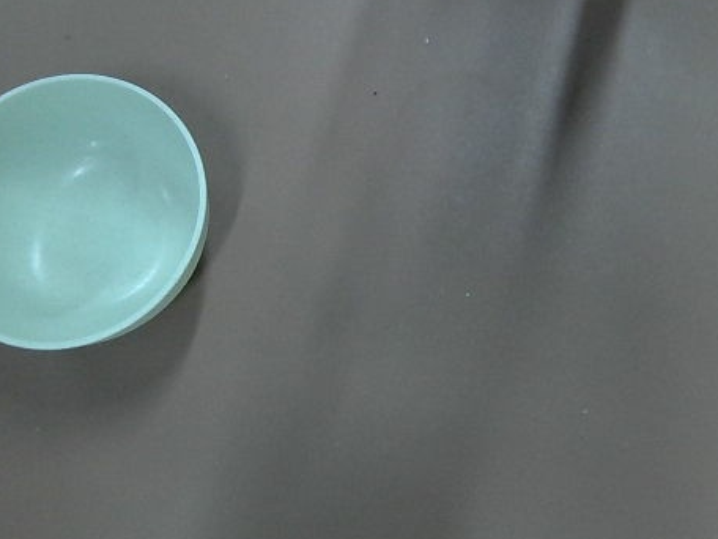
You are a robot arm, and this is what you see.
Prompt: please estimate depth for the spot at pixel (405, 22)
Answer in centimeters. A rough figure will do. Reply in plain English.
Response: The spot at pixel (405, 22) lies at roughly 42 centimeters from the camera.

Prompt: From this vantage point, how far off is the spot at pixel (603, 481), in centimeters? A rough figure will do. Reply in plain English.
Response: Relative to the camera, the spot at pixel (603, 481) sits at a depth of 35 centimeters.

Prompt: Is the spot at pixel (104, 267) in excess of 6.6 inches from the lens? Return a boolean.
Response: true

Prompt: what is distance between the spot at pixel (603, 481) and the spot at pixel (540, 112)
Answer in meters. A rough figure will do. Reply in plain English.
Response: Taking depth into account, the spot at pixel (603, 481) and the spot at pixel (540, 112) are 0.20 meters apart.

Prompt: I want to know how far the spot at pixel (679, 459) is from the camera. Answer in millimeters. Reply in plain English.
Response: The estimated depth of the spot at pixel (679, 459) from the camera is 351 millimeters.

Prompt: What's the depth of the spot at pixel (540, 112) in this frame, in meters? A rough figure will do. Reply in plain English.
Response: The camera is separated from the spot at pixel (540, 112) by 0.40 meters.

